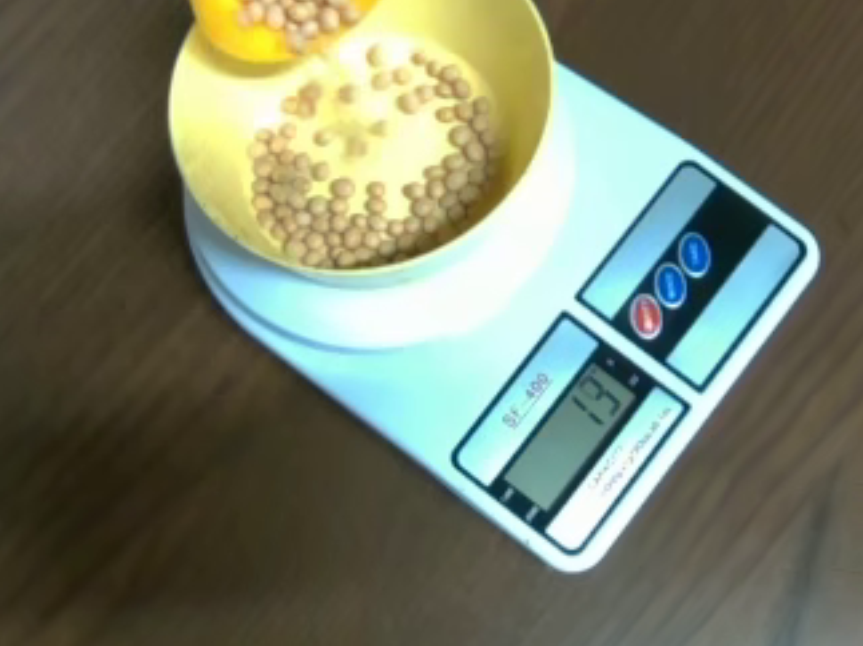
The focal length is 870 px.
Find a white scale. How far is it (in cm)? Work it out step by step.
Location: (538, 367)
Opposite edges: (364, 418), (608, 97)
Apparent span = √((608 - 364)² + (418 - 97)²) = 403 px
Actual span ≈ 15.0 cm
Depth = focal length · actual span / apparent span = 870 · 15.0 / 403 = 32.4 cm
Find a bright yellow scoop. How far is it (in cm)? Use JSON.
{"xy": [255, 44], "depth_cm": 26.2}
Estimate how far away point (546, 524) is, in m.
0.294
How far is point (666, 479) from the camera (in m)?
0.310
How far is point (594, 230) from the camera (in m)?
0.310
